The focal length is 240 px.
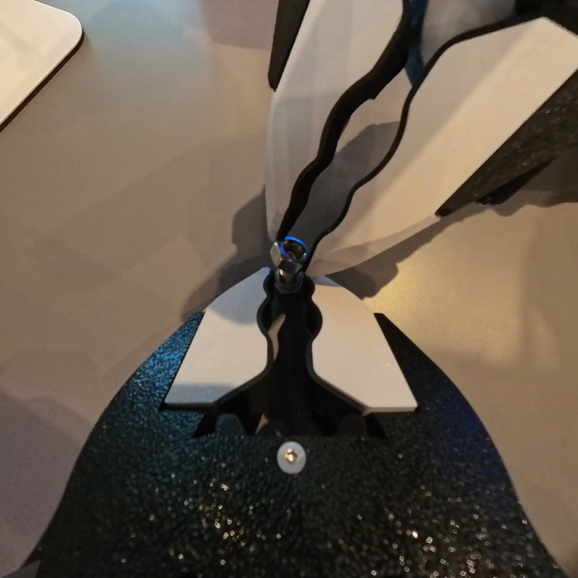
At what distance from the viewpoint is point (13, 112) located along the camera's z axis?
0.18 meters

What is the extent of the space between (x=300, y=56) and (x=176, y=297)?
0.13m

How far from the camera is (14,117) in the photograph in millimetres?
184

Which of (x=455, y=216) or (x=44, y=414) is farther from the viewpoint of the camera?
(x=455, y=216)

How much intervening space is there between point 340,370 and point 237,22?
0.30 metres

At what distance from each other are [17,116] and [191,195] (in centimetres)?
15.5

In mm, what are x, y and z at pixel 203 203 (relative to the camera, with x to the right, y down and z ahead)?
(-58, -59, 165)

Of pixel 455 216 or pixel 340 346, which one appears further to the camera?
pixel 455 216

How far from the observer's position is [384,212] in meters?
0.08

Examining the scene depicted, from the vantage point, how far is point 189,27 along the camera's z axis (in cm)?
20.8

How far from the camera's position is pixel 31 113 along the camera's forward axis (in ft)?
0.61

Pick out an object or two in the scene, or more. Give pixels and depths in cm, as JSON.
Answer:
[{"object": "small steel bolt", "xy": [290, 251], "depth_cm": 11.2}, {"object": "grey table", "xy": [125, 187], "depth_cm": 16.9}, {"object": "hex nut", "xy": [286, 279], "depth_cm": 12.3}]

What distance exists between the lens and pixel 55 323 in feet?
0.47

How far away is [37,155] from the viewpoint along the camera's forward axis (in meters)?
0.17

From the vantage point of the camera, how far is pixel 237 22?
209 mm

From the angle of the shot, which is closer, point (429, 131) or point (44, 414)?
point (429, 131)

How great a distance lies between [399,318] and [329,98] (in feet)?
0.38

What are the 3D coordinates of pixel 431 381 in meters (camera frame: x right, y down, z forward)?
(0.041, 0.026, 0.069)
